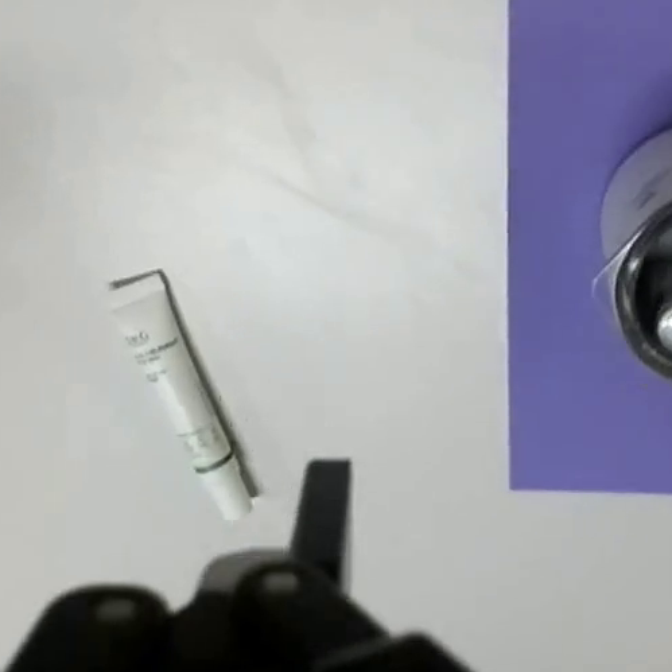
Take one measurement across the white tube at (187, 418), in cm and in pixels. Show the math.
Physical size ~ 14.2 cm
Edges: (132, 278), (228, 519)
Size in pixels = sqrt((228 - 132)**2 + (519 - 278)**2) = 259 px
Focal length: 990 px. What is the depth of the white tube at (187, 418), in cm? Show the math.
Distance = focal length * physical size / size in pixels = 990 * 14.2 / 259 = 54.3 cm
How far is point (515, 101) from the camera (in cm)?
44.3
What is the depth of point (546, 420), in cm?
51.6
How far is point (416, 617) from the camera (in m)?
0.592
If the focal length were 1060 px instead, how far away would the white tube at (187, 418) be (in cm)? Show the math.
Distance = focal length * physical size / size in pixels = 1060 * 14.2 / 259 = 58.1 cm
